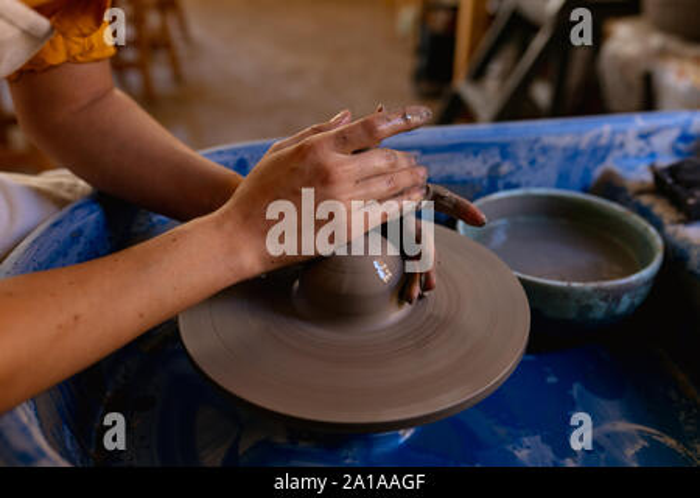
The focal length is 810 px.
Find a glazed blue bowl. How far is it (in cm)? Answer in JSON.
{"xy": [571, 252], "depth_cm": 88.4}
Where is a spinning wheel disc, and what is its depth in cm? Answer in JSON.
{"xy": [363, 354], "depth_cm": 65.2}
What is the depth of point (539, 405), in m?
0.755
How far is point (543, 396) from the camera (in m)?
0.765
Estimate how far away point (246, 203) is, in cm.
58.3
